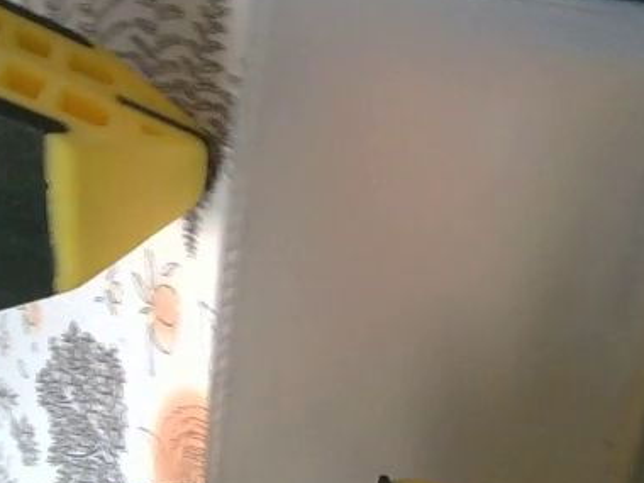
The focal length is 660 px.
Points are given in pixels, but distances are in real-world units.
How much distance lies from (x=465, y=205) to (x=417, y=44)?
24mm

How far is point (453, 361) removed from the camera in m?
0.099

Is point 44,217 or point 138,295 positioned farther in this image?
point 138,295

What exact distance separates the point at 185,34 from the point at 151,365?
84mm

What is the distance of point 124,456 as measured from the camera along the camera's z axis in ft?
0.598

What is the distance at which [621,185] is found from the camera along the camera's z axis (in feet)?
0.288

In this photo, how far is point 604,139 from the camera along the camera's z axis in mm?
88

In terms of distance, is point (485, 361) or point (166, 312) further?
point (166, 312)

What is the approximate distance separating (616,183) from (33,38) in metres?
0.115

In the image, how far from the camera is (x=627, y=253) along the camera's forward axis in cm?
8.8

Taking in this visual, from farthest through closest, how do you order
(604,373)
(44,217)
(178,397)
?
(178,397) > (44,217) > (604,373)

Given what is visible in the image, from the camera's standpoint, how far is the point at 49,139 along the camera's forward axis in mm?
110

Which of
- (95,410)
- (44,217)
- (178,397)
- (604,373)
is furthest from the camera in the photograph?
(95,410)

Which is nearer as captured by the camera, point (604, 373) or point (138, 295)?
point (604, 373)

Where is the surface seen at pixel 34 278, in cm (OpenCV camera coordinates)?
(-5.6, 0.7, 12.5)

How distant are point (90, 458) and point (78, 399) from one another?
18 mm

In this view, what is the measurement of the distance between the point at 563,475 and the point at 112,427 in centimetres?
13.3

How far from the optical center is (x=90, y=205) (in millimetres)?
121

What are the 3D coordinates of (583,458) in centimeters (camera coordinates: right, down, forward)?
(3.7, 3.0, 9.4)

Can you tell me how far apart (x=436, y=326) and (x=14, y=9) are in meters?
0.111

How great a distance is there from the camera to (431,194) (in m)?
0.098

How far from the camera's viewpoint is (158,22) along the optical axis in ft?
0.534

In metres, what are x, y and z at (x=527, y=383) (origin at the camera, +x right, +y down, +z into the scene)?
(0.029, 0.020, 0.095)
